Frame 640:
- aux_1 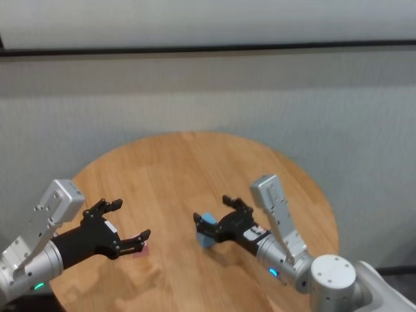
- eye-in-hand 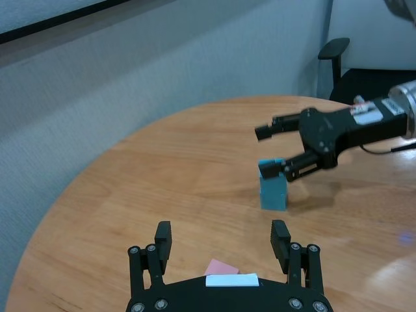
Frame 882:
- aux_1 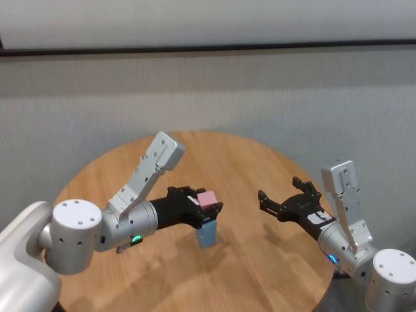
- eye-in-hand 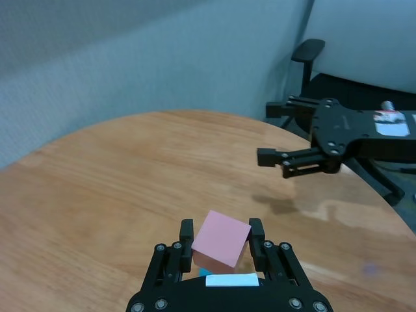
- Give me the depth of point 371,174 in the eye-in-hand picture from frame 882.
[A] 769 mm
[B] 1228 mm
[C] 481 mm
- [B] 1228 mm
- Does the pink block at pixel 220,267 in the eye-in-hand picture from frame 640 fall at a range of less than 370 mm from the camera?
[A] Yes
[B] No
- [A] Yes
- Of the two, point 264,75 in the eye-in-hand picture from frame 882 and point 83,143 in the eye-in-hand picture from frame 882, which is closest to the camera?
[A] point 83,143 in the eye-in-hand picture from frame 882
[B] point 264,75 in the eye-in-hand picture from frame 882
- [A] point 83,143 in the eye-in-hand picture from frame 882
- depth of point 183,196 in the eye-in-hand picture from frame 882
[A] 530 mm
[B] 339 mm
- [B] 339 mm
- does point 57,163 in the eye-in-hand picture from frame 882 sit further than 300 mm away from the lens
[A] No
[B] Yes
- [B] Yes
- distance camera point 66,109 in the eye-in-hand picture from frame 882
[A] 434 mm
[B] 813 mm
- [A] 434 mm
